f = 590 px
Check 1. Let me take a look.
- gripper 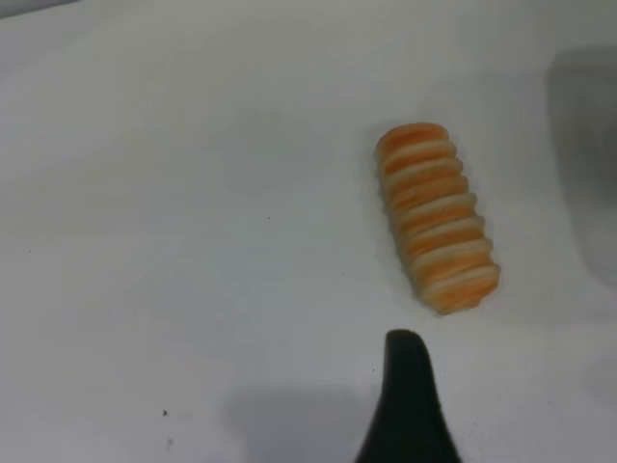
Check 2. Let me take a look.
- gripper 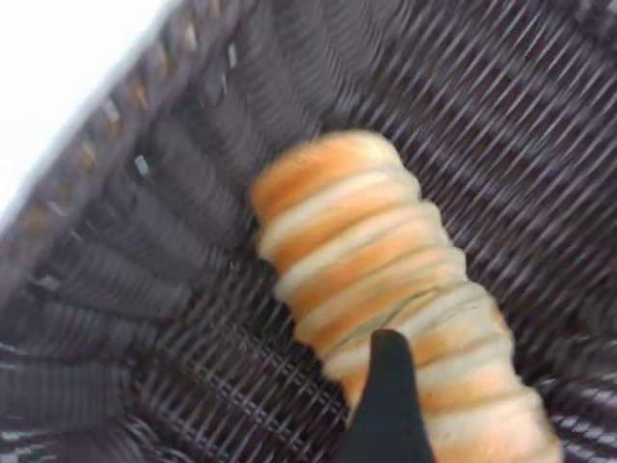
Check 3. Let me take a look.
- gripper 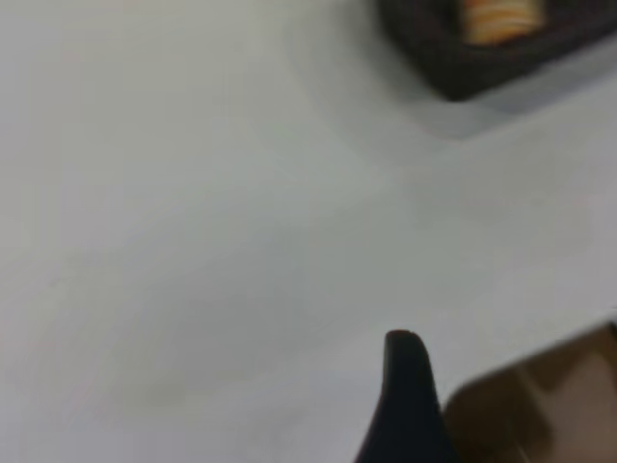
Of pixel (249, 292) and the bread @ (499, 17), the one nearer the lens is pixel (249, 292).
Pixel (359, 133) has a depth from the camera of 52.9 cm.
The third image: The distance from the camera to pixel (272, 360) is 43.6 cm.
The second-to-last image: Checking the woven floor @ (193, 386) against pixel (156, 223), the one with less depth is pixel (156, 223).
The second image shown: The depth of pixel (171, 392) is 30.6 cm.
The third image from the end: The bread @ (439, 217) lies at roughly 42.6 cm from the camera.
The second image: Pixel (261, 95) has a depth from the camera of 27.4 cm.
